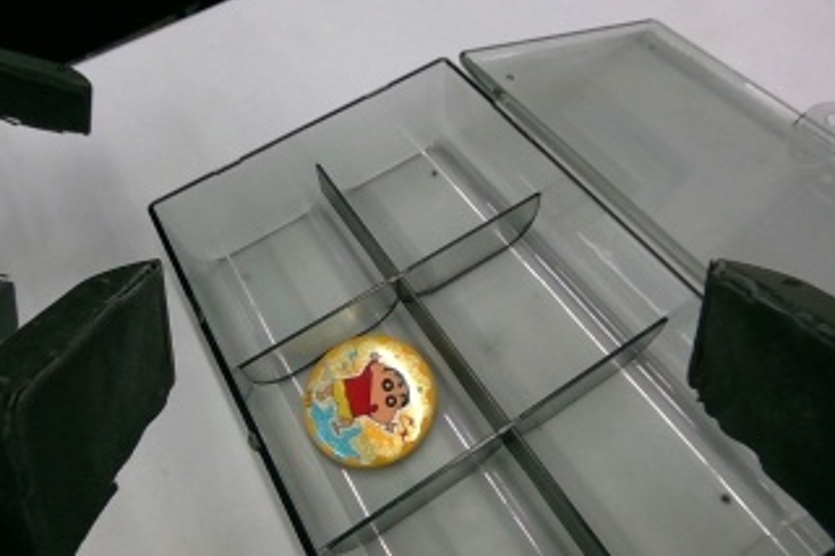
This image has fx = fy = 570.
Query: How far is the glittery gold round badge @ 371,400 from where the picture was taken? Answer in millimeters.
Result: Its depth is about 182 mm.
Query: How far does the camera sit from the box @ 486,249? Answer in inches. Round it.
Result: That's 8 in.
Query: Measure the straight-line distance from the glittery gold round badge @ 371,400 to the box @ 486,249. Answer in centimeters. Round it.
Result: Around 7 cm.
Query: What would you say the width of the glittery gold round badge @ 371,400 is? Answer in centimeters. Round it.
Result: Just about 4 cm.
